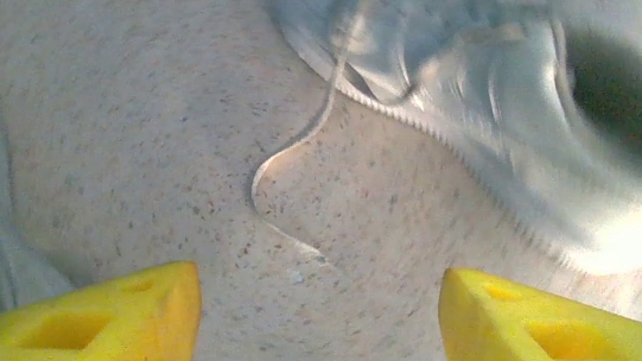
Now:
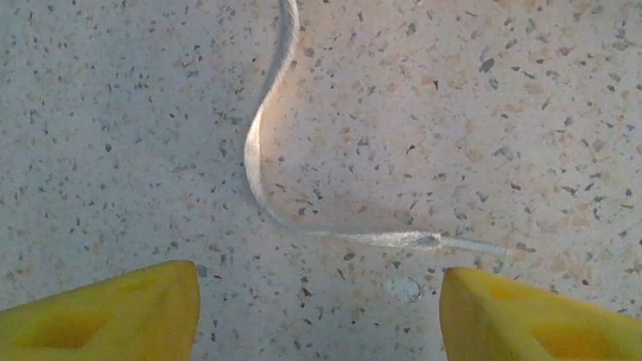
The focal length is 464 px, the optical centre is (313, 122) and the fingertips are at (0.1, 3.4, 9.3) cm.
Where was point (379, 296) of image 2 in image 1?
[280, 273]
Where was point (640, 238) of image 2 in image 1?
[410, 311]
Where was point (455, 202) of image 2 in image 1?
[342, 250]
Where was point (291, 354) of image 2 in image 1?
[218, 276]
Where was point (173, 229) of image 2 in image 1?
[194, 180]
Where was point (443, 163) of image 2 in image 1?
[348, 230]
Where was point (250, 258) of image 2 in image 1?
[227, 219]
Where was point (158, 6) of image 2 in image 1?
[258, 71]
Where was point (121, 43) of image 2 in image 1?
[226, 73]
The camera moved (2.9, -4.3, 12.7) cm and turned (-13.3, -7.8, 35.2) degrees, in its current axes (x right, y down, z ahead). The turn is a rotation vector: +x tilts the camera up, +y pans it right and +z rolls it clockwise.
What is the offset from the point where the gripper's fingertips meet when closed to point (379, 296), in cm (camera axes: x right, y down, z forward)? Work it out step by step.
In image 1: (280, 273)
Lens distortion: small
Corrected for the turn = (280, 273) rotated by (13.3, 7.8, -35.2) degrees = (398, 141)
Shift in y = 141 - 296 = -155 px
Pixels from centre = 141 - 122 = 19 px
Depth = (focal length · move down - pixels from centre · move ahead) / shift = (464 · (-4.3) - 19 · 12.7) / (-155) = (-1995.2 - 241.3) / (-155) = -2236.5 / (-155) = 14.4 cm
Right of the camera = (x - centre x) · depth / focal length = (379 - 313) · 14.4 / 464 = 2.0 cm
Down from the camera = (y - centre y) · depth / focal length = (296 - 122) · 14.4 / 464 = 5.4 cm
From the fingertips = (right, down, depth) - fingertips = (2.0, 5.4, 14.4) - (0.1, 3.4, 9.3) = (1.9, 2.0, 5.1) cm
Between the fingers? no
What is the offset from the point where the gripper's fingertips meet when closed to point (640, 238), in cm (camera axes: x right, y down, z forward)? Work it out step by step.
In image 1: (410, 311)
Lens distortion: small
Corrected for the turn = (410, 311) rotated by (13.3, 7.8, -35.2) degrees = (530, 99)
Shift in y = 99 - 238 = -139 px
Pixels from centre = 99 - 122 = -23 px
Depth = (focal length · move down - pixels from centre · move ahead) / shift = (464 · (-4.3) - (-23) · 12.7) / (-139) = (-1995.2 - (-292.1)) / (-139) = -1703.1 / (-139) = 12.3 cm
Right of the camera = (x - centre x) · depth / focal length = (640 - 313) · 12.3 / 464 = 8.7 cm
Down from the camera = (y - centre y) · depth / focal length = (238 - 122) · 12.3 / 464 = 3.1 cm
From the fingertips = (right, down, depth) - fingertips = (8.7, 3.1, 12.3) - (0.1, 3.4, 9.3) = (8.6, -0.3, 3.0) cm
Between the fingers? no
